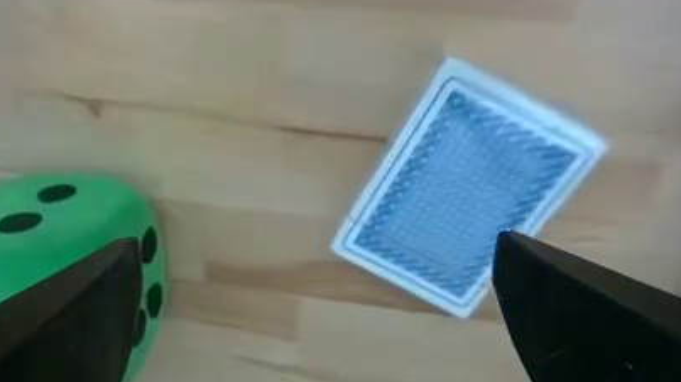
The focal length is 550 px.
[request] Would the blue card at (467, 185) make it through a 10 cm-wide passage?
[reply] Yes.
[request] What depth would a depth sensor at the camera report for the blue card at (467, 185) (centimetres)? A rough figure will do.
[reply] Measured from the camera, the blue card at (467, 185) is 21 cm away.
